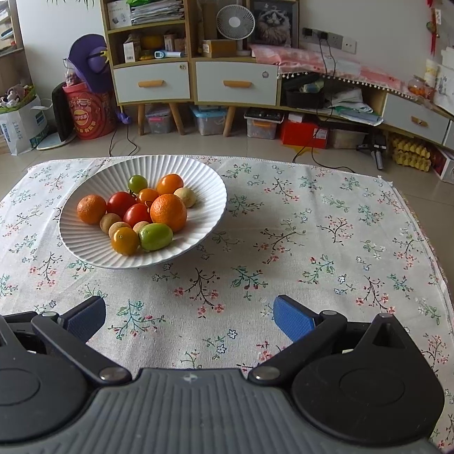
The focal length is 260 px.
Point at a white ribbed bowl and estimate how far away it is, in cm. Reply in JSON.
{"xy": [80, 241], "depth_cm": 27.6}
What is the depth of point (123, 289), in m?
0.269
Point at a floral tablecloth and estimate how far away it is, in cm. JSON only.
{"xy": [314, 244], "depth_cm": 29.3}
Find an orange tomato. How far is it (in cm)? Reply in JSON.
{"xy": [125, 240], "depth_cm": 24.9}
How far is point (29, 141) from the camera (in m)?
1.333
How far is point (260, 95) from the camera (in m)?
0.994
